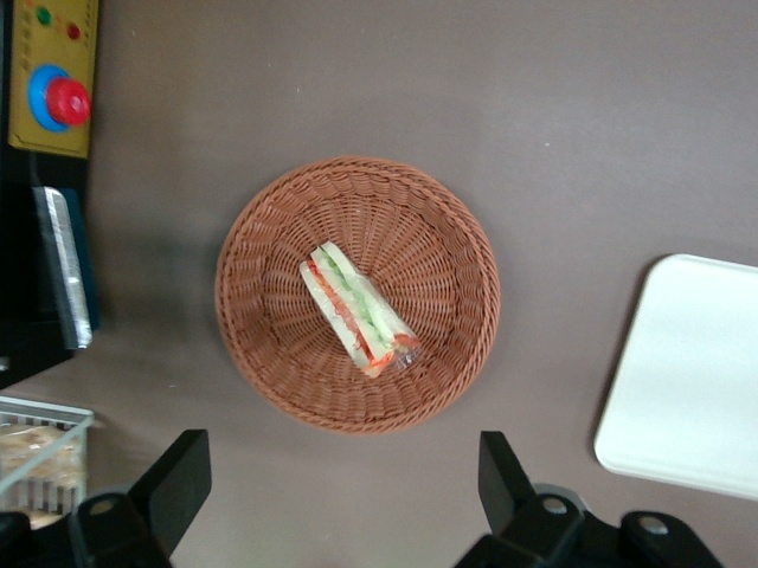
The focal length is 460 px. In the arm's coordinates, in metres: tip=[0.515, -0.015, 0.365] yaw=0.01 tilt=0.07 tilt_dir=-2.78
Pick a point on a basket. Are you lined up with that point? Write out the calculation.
Basket: at (406, 231)
Going straight down, the gripper lands at: (390, 278)
Error right in the image ≈ 0.018 m
Error up in the image ≈ 0.051 m
Image right, in the arm's axes = (cos(yaw), sin(yaw)) = (cos(0.01), sin(0.01)) = (1.000, 0.010)
Image up, in the arm's axes = (-sin(yaw), cos(yaw)) = (-0.010, 1.000)
Move = error right × image right + error up × image up = 0.018 × (1.000, 0.010) + 0.051 × (-0.010, 1.000) = (0.017, 0.051) m
Target = tip + move = (0.515, -0.015) + (0.017, 0.051) = (0.532, 0.036) m
Length of the move = √(0.017² + 0.051²) = 0.054 m
Lined up (within 0.02 m)? 0.054 ≥ 0.02, so no
